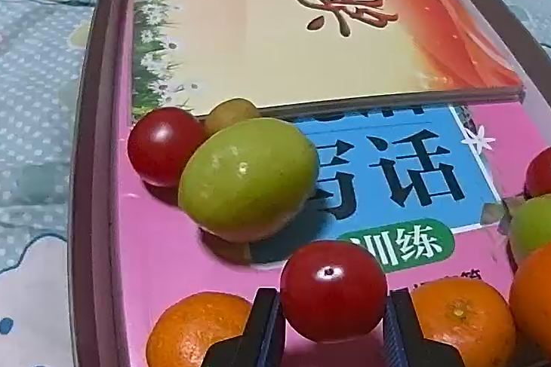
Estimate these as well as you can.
The wider of the cherry tomato at column 332, row 286 and the big green fruit at column 253, row 174 in real life is the big green fruit.
Vertical direction in the photo, the cherry tomato at column 332, row 286 to the big green fruit at column 253, row 174: up.
